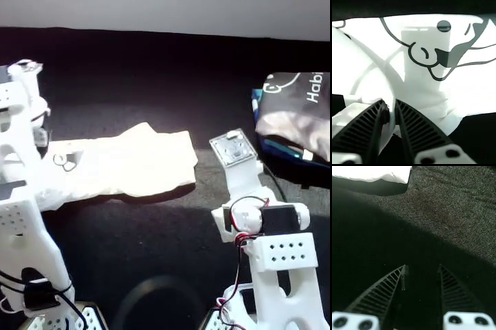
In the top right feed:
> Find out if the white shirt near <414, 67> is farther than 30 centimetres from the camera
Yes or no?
no
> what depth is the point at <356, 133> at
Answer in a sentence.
Looking through the camera, the point at <356, 133> is about 9.3 centimetres away.
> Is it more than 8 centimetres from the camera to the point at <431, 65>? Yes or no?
yes
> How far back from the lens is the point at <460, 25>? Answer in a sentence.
The point at <460, 25> has a depth from the camera of 13.0 centimetres.
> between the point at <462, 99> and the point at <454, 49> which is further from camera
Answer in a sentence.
Of the point at <462, 99> and the point at <454, 49>, the more distant from the viewpoint is the point at <462, 99>.
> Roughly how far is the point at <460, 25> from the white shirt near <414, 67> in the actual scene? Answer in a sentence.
The Euclidean distance from the point at <460, 25> to the white shirt near <414, 67> measures 4.9 centimetres.
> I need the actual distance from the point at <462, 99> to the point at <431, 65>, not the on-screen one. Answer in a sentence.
distance from the point at <462, 99> to the point at <431, 65> is roughly 4.9 centimetres
